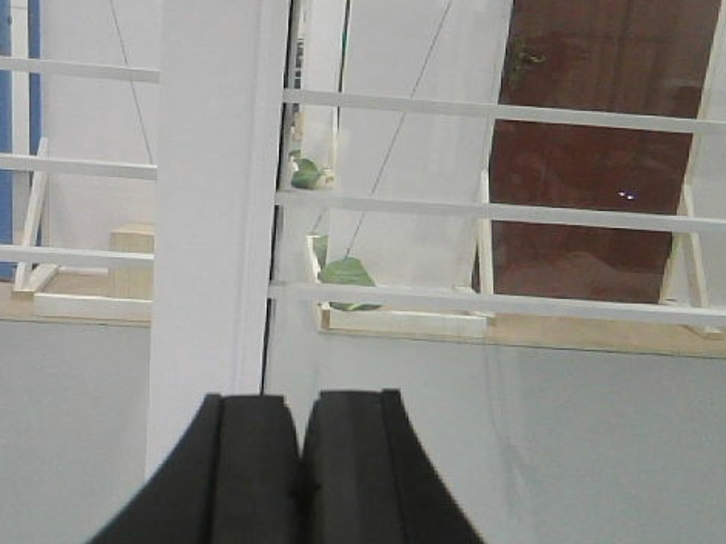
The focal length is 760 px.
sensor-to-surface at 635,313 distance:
570 mm
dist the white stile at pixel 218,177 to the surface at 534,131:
211 mm
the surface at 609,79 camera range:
511 mm
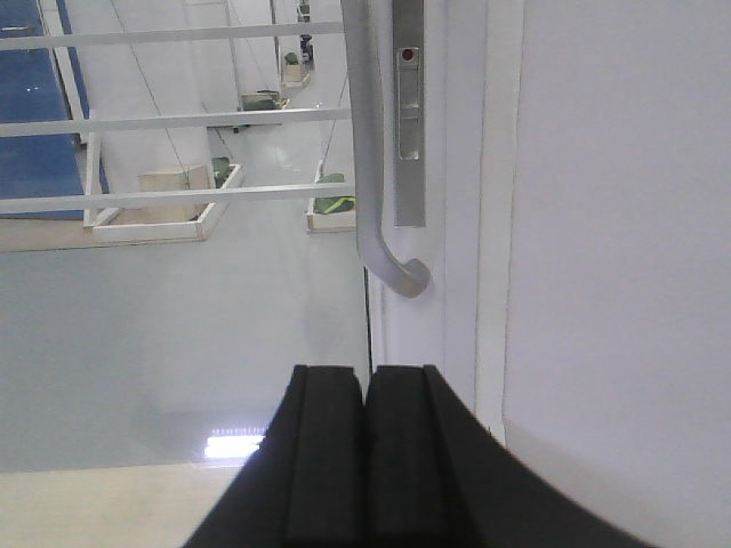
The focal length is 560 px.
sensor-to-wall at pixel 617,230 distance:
517 mm
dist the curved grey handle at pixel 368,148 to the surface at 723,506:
595 mm
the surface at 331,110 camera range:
516 mm
